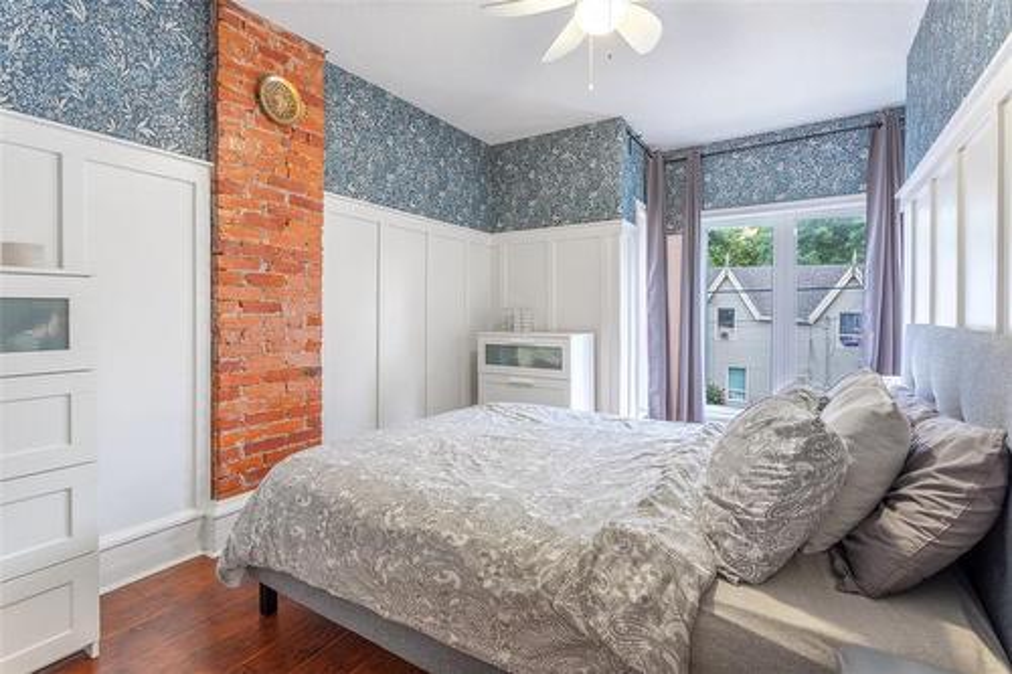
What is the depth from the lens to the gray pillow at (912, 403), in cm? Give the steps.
Edges: (895, 384), (919, 423)
Physical size across the line of sight ≈ 15.2 cm
Size in the image = √((919 − 895)² + (423 − 384)²) = 46 px
Focal length ≈ 500 px
Distance = focal length × physical size / size in the image = 500 × 15.2 / 46 = 165.2 cm
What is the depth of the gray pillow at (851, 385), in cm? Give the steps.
Edges: (825, 394), (884, 380)
Physical size across the line of sight ≈ 20.0 cm
Size in the image = √((884 − 825)² + (394 − 380)²) = 61 px
Distance = focal length × physical size / size in the image = 500 × 20.0 / 61 = 163.9 cm
